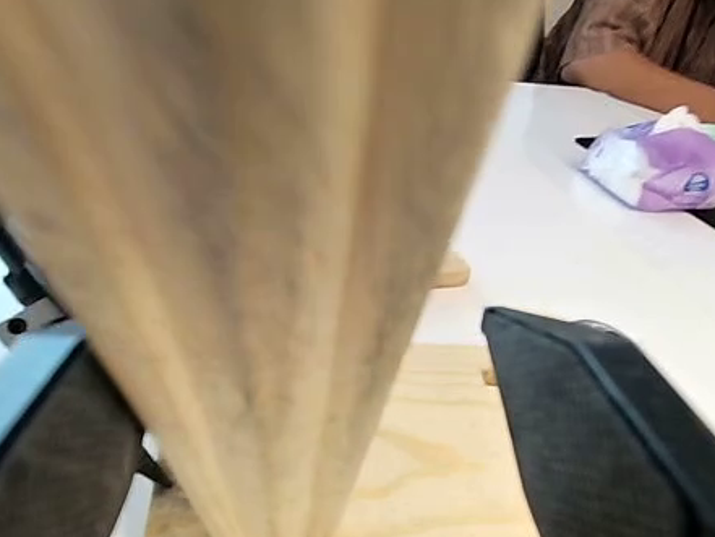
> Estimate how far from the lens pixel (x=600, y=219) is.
The depth is 0.459 meters.
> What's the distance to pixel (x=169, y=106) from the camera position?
Its depth is about 0.054 meters.
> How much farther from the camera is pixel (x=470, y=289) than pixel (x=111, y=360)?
It's 0.280 meters farther away.
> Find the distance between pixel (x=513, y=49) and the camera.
Depth: 0.060 meters.
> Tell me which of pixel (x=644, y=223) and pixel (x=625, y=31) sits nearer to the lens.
Pixel (x=644, y=223) is the nearer one.
